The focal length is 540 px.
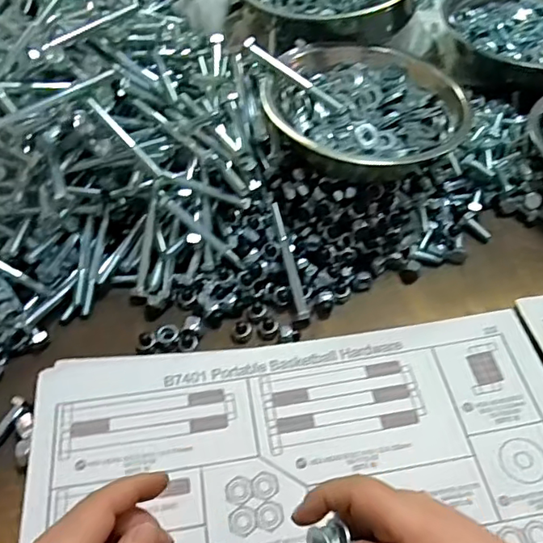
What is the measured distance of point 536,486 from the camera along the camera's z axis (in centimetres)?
35.6

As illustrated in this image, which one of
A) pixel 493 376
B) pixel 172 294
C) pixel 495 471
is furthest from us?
pixel 172 294

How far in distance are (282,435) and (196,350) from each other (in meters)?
0.110

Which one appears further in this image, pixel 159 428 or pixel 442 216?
pixel 442 216

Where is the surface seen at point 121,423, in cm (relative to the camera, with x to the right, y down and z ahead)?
(-10.9, 11.1, 39.2)

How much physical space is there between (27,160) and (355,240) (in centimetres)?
29.2

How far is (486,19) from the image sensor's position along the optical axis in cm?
68.7

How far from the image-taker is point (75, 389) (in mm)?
409

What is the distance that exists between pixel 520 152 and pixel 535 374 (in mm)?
252

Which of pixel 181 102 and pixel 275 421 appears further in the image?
pixel 181 102

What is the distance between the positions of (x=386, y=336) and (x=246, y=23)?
1.358 ft

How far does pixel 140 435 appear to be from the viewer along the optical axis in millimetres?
386

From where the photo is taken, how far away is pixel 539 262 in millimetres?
508

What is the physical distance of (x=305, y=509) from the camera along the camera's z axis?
0.916 ft

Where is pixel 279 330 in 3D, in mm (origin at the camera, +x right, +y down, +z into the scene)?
(7, 50, 455)

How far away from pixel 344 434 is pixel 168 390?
135 mm

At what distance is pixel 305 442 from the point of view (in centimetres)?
38.3

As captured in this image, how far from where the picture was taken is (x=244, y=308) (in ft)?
1.555

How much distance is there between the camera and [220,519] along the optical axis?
0.352 meters

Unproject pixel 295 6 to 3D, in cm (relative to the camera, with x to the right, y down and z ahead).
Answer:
(2.6, -28.5, 57.6)

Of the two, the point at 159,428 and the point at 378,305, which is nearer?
the point at 159,428

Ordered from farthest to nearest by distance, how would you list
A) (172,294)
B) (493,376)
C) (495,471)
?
(172,294)
(493,376)
(495,471)

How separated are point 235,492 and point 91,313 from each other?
0.213 metres
